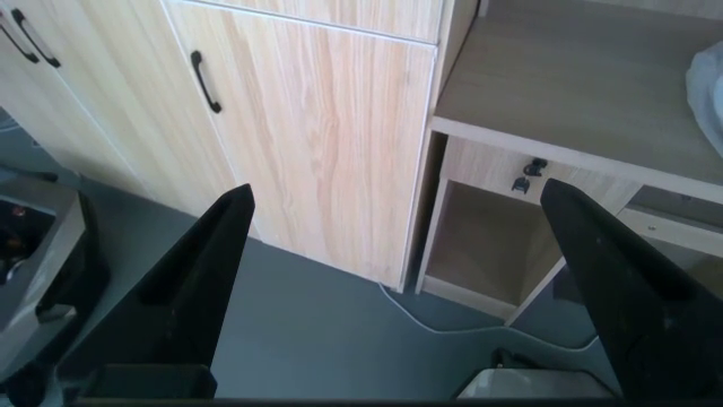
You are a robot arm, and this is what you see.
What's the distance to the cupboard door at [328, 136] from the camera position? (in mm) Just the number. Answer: 695
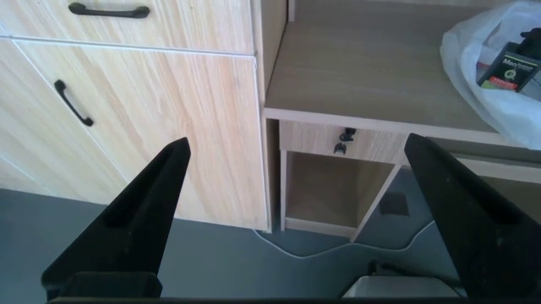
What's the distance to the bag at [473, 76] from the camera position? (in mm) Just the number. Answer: 497
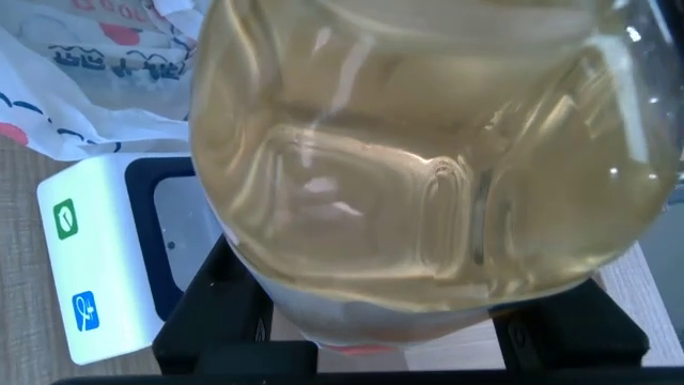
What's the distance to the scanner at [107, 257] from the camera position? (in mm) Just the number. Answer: 162
